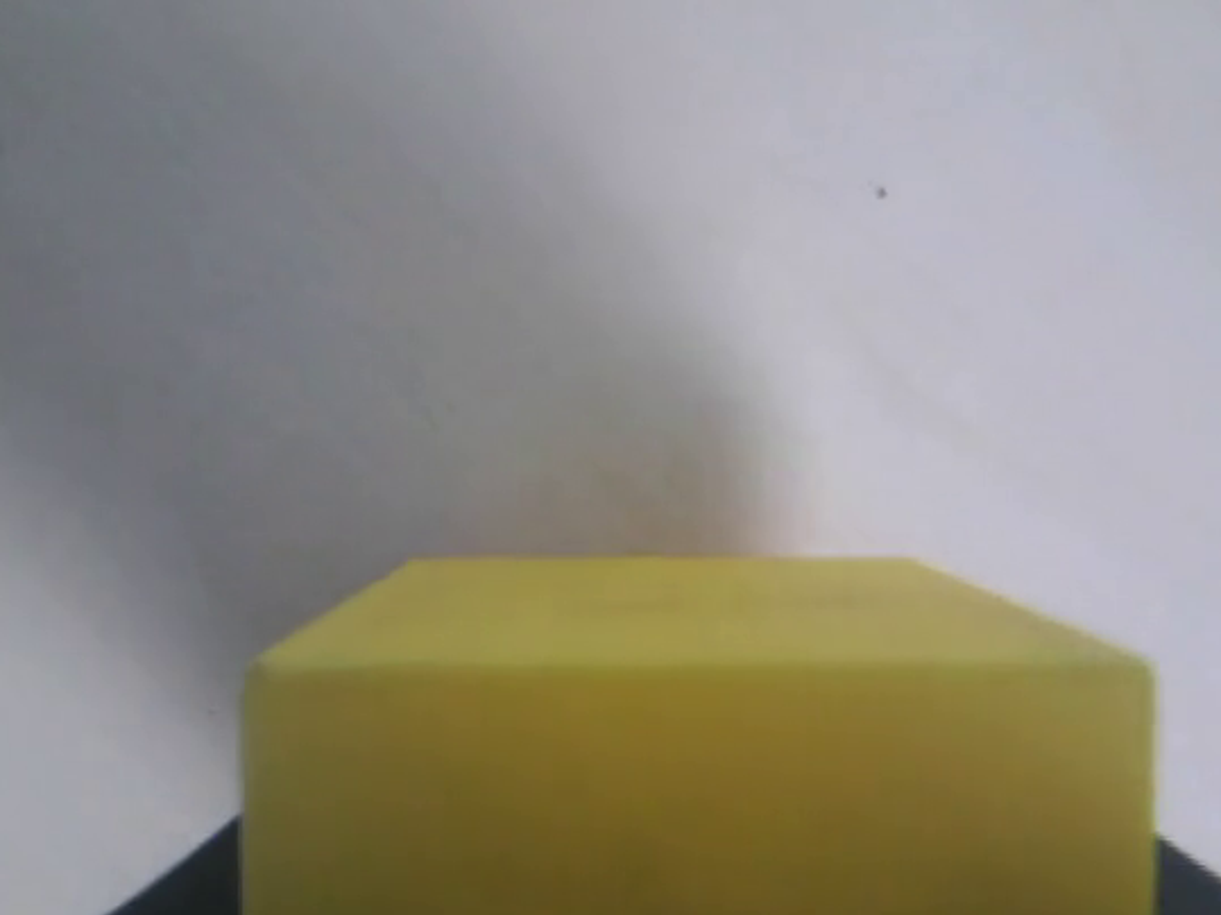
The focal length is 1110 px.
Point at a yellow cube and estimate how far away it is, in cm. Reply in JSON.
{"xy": [696, 818], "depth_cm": 7.1}
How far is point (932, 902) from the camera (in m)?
0.072
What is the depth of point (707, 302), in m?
0.145
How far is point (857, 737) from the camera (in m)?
0.071
